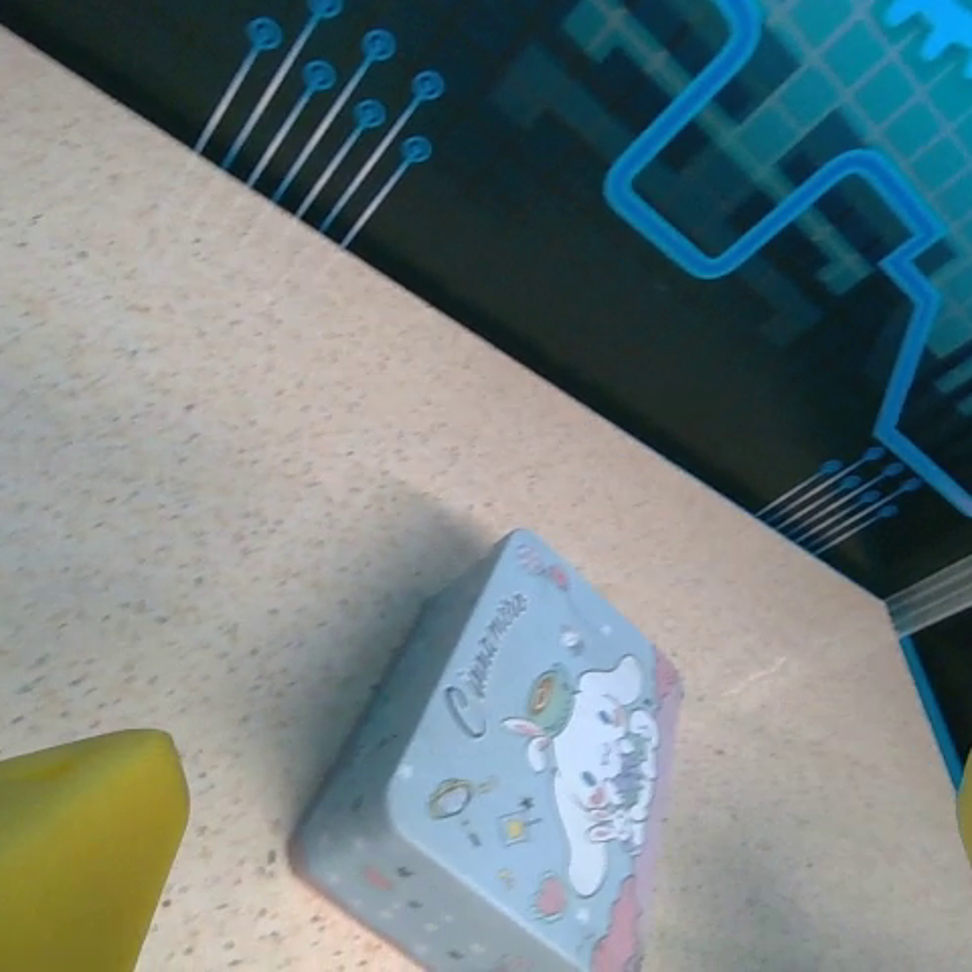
Prompt: gap between jaw tips and the pale blue Cinnamoroll tin box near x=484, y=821 (centimeters)? Reply in plain English.
Response: 22.0 cm away.

